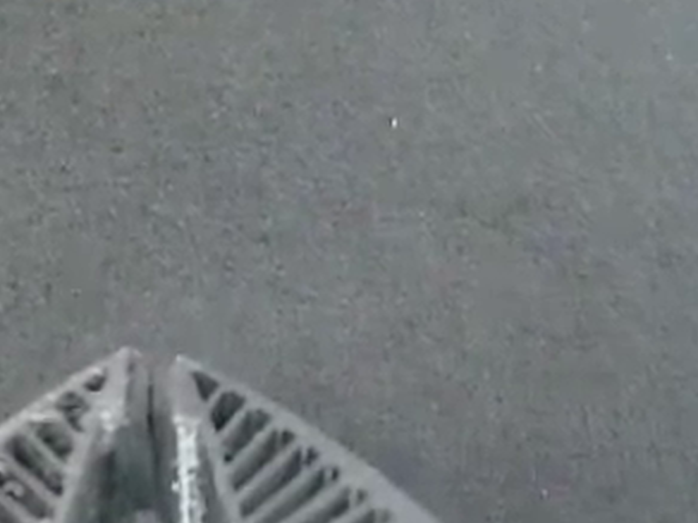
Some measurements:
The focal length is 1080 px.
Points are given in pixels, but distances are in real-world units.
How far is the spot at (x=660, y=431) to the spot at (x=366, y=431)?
5.9 centimeters

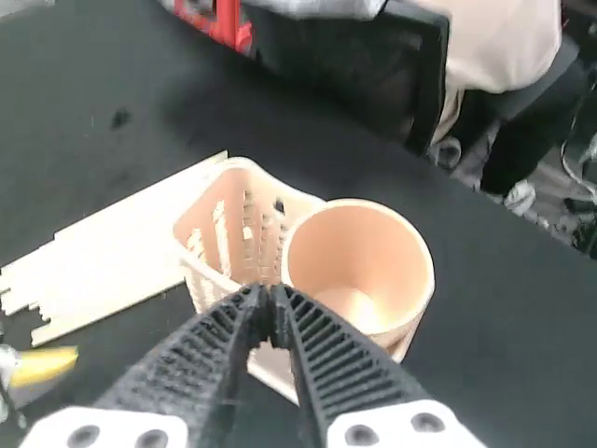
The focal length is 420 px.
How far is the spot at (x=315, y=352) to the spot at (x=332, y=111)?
44.9 centimeters

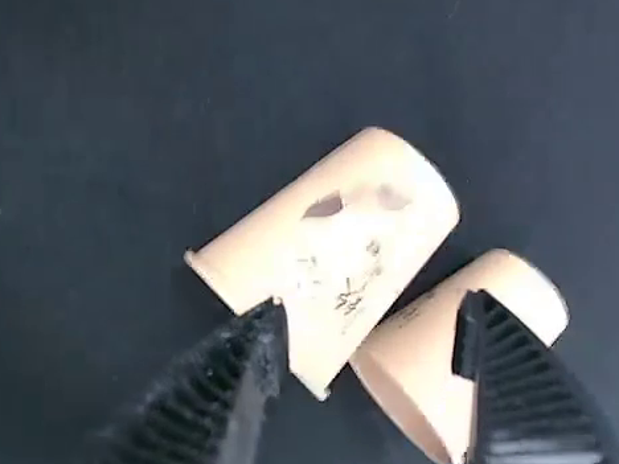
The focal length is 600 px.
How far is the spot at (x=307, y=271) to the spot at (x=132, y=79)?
8.8 centimeters

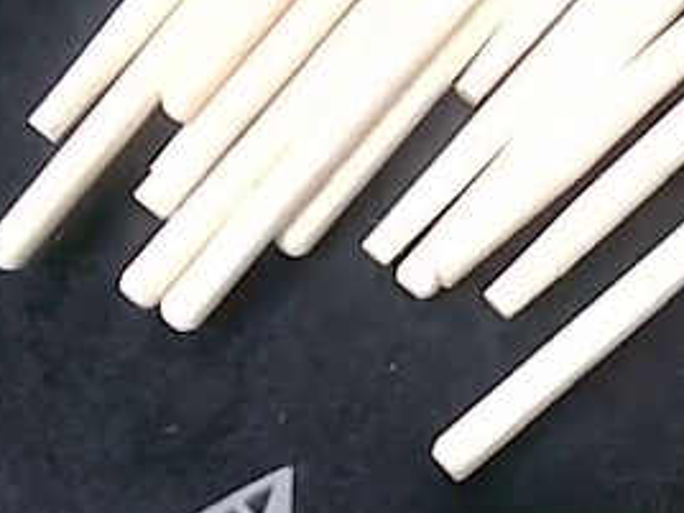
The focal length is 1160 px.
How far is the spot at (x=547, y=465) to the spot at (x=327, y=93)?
5.6 centimeters

